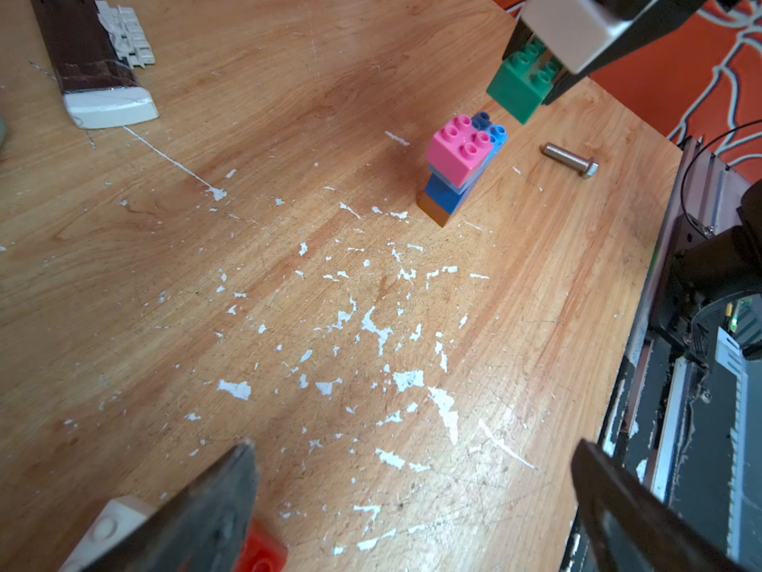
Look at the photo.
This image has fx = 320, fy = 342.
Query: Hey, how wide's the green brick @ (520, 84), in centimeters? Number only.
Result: 2.7
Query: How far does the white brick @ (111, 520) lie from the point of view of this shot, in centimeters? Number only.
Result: 14.5
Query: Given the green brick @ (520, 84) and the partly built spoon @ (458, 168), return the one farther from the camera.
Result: partly built spoon
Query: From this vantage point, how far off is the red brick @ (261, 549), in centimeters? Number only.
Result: 15.5
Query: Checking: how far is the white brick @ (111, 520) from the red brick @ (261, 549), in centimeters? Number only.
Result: 6.7
